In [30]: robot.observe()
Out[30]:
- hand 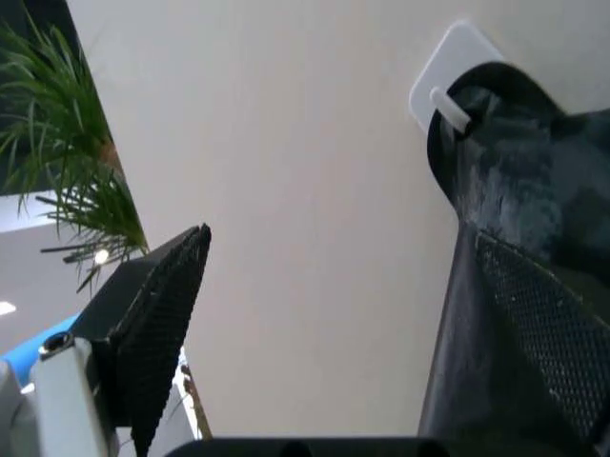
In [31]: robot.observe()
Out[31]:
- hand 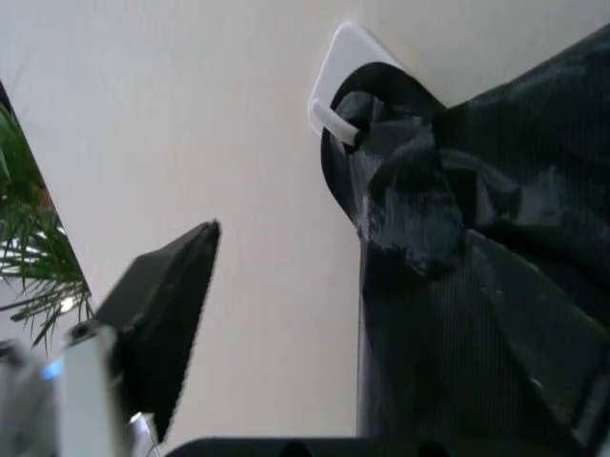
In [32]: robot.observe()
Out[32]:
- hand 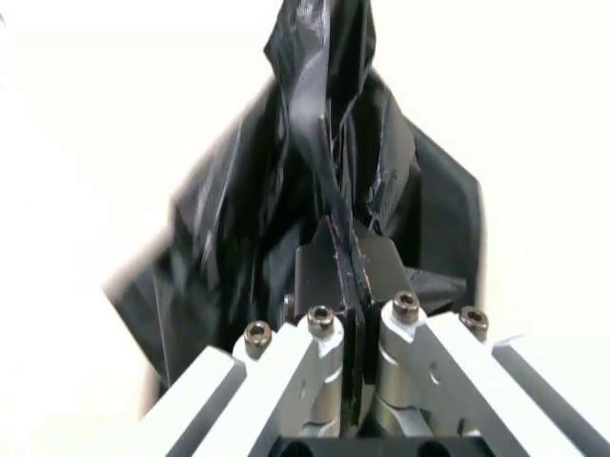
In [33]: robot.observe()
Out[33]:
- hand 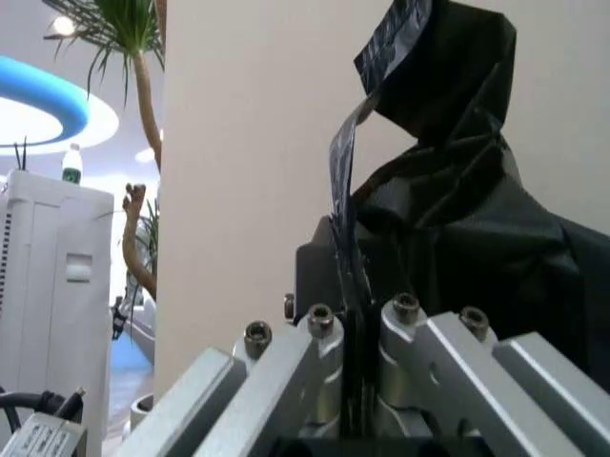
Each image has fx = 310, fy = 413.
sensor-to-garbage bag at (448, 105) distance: 149mm
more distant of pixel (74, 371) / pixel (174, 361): pixel (74, 371)
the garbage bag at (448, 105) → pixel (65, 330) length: 1213mm
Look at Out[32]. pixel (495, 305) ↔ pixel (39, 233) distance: 591mm
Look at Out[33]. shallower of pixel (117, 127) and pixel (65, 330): pixel (65, 330)
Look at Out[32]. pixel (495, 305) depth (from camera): 263mm
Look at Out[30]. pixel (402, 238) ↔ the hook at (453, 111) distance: 91mm
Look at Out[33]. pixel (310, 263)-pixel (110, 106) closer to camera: pixel (310, 263)
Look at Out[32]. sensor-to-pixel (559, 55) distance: 260mm
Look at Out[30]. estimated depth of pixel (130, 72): 599mm
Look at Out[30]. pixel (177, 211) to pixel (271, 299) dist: 245mm
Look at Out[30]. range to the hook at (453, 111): 163mm
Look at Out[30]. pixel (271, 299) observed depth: 371mm
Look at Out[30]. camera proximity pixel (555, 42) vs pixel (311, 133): pixel (555, 42)
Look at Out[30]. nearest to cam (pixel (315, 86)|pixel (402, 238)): pixel (402, 238)
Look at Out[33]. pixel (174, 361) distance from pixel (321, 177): 385mm
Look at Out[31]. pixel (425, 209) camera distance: 120mm
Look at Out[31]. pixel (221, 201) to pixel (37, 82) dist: 557mm
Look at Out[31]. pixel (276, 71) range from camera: 216mm
